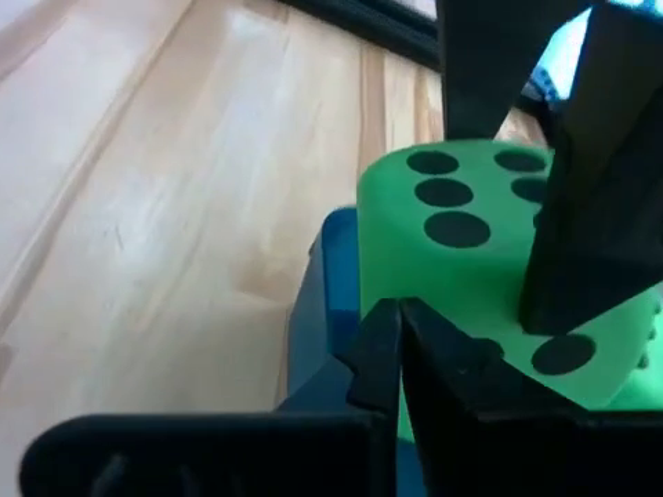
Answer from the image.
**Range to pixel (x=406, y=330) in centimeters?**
9

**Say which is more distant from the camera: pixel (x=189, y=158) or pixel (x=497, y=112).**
pixel (x=189, y=158)

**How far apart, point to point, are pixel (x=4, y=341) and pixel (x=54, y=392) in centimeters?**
3

